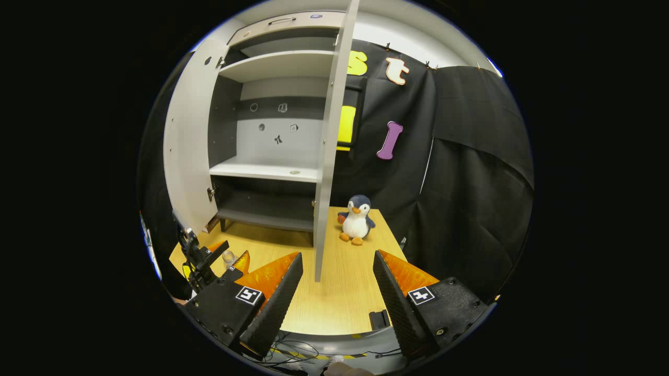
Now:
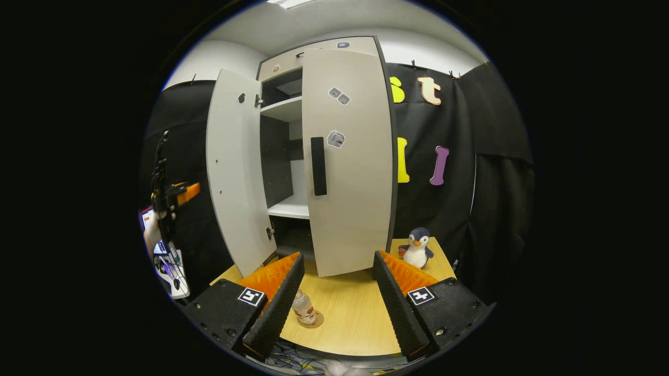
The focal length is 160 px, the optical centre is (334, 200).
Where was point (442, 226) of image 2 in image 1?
[388, 201]
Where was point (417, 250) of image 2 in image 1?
[357, 218]
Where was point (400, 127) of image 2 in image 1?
[352, 97]
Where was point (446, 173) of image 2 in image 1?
[396, 149]
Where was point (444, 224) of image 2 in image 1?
[390, 199]
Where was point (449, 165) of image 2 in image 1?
[401, 142]
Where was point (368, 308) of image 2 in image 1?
[306, 277]
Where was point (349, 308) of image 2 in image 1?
hidden
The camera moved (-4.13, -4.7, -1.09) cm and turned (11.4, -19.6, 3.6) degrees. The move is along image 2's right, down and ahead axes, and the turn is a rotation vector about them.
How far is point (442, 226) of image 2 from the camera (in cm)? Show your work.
Match in image 1: (388, 201)
Lens distortion: too large to triangulate
Estimated depth ≈ 89.3 cm
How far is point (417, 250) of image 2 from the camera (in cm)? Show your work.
Match in image 1: (357, 218)
Lens distortion: too large to triangulate
Estimated depth ≈ 51.5 cm
